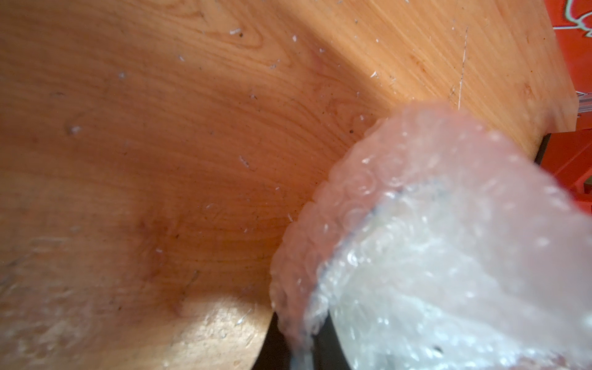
Prompt: Which object has the greater depth, the surface at 383,107 or the surface at 137,28?
Response: surface at 383,107

Prompt: how far is it the surface at 80,114 to the surface at 207,166
Give it in inches.
Response: 1.7

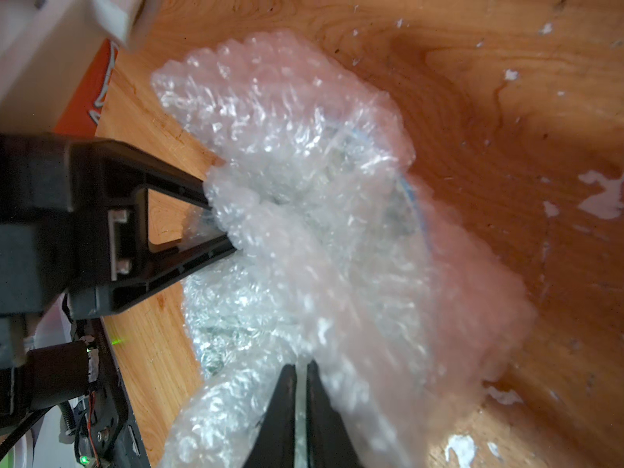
Prompt: Which object has the greater depth, the surface at 559,50 or the surface at 139,323?
Response: surface at 139,323

Prompt: how far is it the surface at 198,335 to the surface at 559,50
Give it in inches.
Response: 7.8

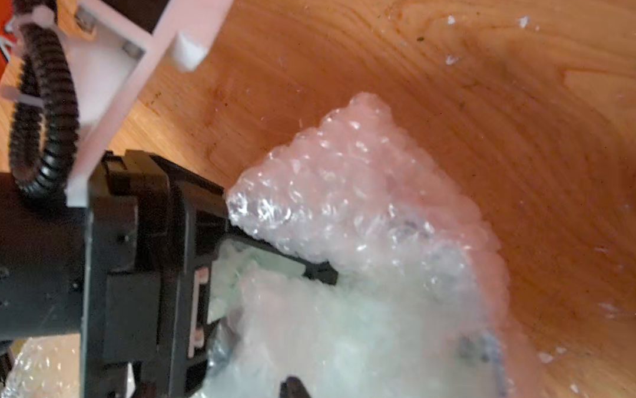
Prompt: Which object has the greater depth, the surface at 530,56 or the surface at 188,39?
Response: surface at 530,56

Prompt: how far is it the surface at 274,197 to the surface at 315,308
Give it in inches.
Response: 2.0

